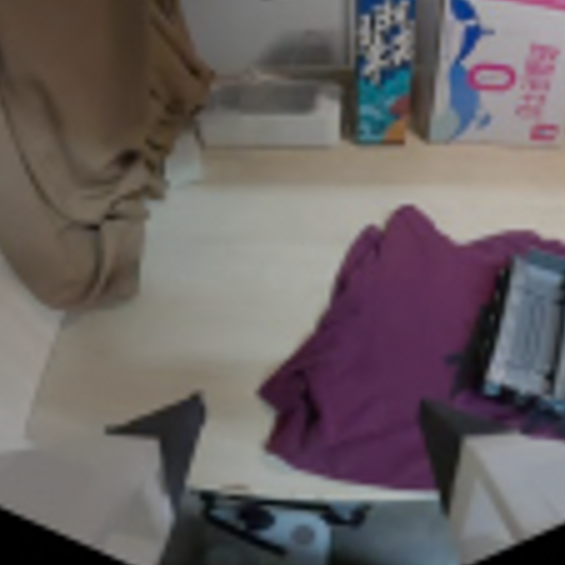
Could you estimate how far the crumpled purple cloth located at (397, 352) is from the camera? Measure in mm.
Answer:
The crumpled purple cloth located at (397, 352) sits about 391mm away.
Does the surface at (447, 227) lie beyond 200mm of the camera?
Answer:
yes
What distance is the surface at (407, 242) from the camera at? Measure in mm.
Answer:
452mm, roughly.
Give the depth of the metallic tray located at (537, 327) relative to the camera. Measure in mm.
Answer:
378mm or so.
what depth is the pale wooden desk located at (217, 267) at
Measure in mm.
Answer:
I'd estimate 485mm.
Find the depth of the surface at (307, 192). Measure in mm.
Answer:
The surface at (307, 192) sits about 543mm away.
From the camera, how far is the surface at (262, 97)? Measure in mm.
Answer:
Roughly 586mm from the viewpoint.
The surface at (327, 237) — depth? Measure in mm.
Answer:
It's 497mm away.
